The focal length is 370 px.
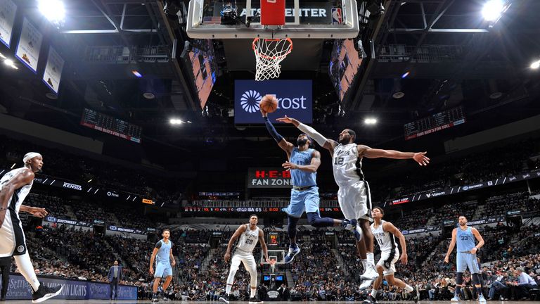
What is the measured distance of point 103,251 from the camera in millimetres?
26781

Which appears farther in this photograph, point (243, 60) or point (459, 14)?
point (243, 60)

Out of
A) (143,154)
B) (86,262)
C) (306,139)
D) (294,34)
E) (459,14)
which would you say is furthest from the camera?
(143,154)

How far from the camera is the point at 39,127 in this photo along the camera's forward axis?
2825 cm

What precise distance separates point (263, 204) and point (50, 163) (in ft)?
58.0

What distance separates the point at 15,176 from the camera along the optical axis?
5.02 m

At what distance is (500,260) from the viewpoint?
2142 cm

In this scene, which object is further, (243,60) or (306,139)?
(243,60)

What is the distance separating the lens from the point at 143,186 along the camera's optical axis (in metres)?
35.0

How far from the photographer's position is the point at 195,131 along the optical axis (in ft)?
100

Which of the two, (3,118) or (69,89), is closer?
(69,89)

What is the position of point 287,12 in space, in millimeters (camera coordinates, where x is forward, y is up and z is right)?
(8602, 3269, 420)

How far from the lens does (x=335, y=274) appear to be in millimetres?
26719

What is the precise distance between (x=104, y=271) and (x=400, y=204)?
2496cm

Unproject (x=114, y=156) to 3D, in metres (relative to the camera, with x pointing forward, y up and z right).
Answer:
(33.91, -0.42, -14.31)

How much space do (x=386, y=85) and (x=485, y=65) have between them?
4.55 metres

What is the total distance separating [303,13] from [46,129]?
26.8 m

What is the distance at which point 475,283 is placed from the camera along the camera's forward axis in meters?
8.75

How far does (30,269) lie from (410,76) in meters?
16.0

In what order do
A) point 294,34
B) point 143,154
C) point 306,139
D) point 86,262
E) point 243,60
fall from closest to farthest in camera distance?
point 306,139, point 294,34, point 243,60, point 86,262, point 143,154

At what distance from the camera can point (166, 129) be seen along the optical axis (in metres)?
30.1

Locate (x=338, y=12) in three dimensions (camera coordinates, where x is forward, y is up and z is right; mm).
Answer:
(9266, 3521, 1730)

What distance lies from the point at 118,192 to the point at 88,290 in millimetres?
18104
